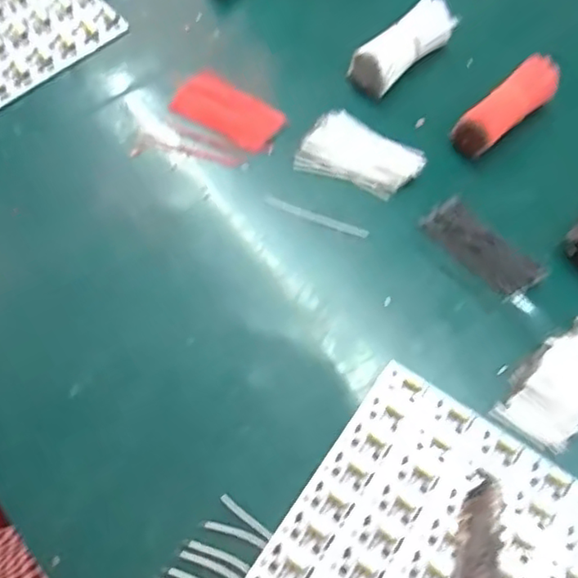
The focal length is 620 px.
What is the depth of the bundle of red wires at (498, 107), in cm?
48.1
